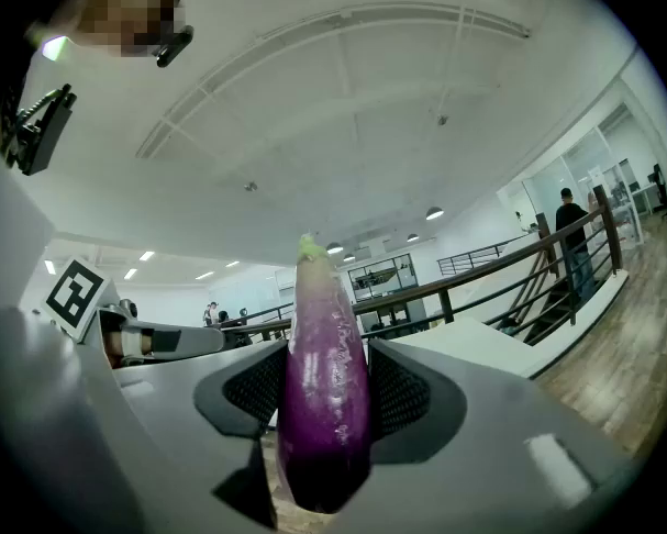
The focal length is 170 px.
Between pixel (458, 162) and pixel (422, 126), the one more in the foreground is pixel (422, 126).
The estimated depth of pixel (353, 210) from the camera is 5.4 metres.
The camera sees pixel (414, 193) at a depth of 5.1 metres.
The distance separating pixel (458, 162) and pixel (422, 126) is roughly 2.0 metres.
The vector from pixel (199, 158) to pixel (353, 210) has a length of 4.4 metres.
The distance from pixel (355, 155) to pixel (414, 193) is 3.0 metres.
